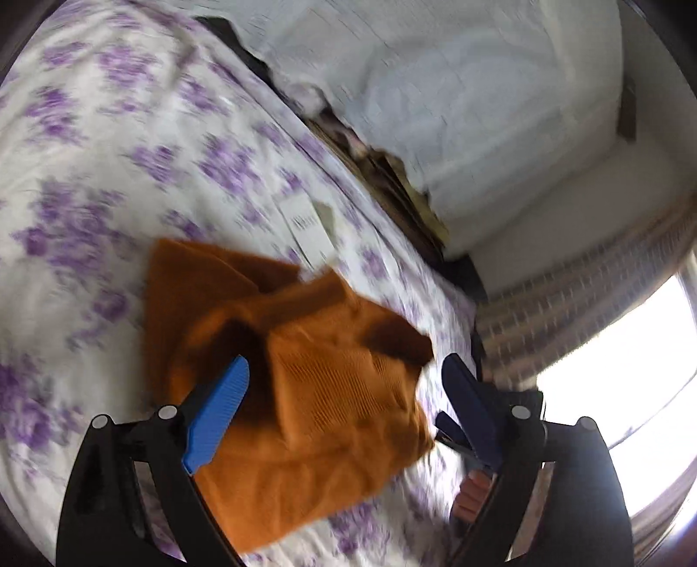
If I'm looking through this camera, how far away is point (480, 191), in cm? 65.3 centimeters.
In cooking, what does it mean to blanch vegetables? It means to boil them briefly and then cool them quickly, usually in ice water.
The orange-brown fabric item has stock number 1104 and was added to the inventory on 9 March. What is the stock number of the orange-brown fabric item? The stock number of the orange-brown fabric item is 1104.
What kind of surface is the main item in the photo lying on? A white sheet with purple flowers
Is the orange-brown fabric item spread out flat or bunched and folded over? It is bunched and loosely folded over itself.
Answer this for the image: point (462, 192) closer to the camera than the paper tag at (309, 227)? No.
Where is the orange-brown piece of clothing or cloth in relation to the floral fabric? The orange-brown cloth is lying on top of the floral fabric.
